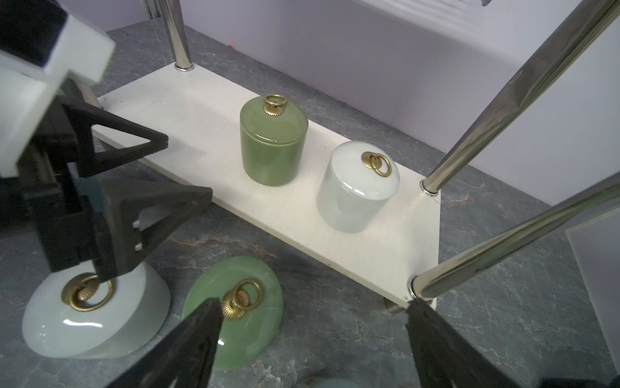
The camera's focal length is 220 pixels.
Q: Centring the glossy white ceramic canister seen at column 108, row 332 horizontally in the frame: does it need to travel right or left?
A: Right.
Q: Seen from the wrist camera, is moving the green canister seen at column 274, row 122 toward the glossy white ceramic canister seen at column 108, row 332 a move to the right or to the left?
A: Left.
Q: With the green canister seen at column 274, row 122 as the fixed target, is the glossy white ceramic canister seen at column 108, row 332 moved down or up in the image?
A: Up.
